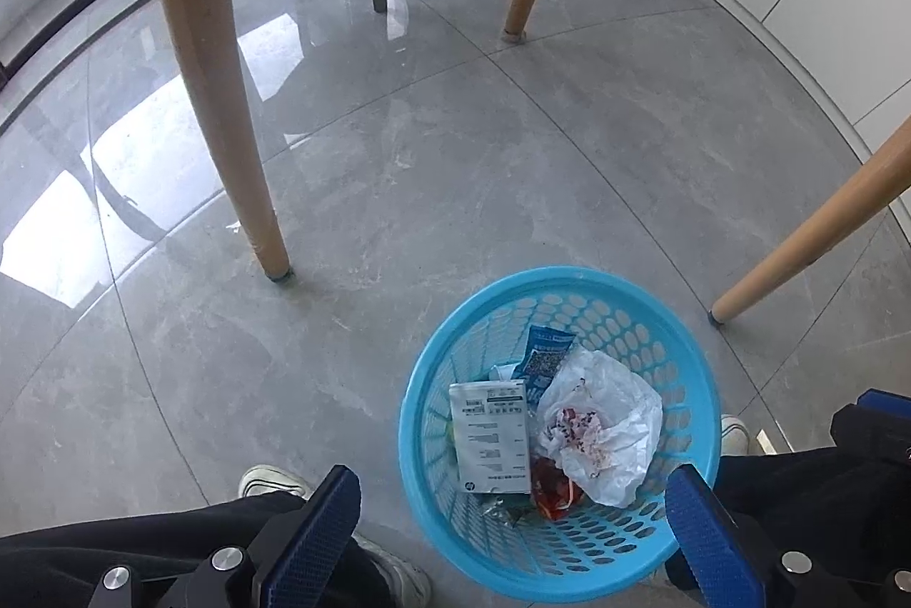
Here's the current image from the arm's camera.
Query: i wonder if the box located at (x=490, y=413) is wider than 5.7 in
(yes/no)
Result: no
Query: Give the depth of the box located at (x=490, y=413) relative to the camera. Report lengths in inches. A rough figure will do.
Result: 17
